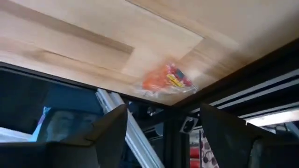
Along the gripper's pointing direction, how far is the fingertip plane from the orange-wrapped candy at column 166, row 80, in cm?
4.0 cm

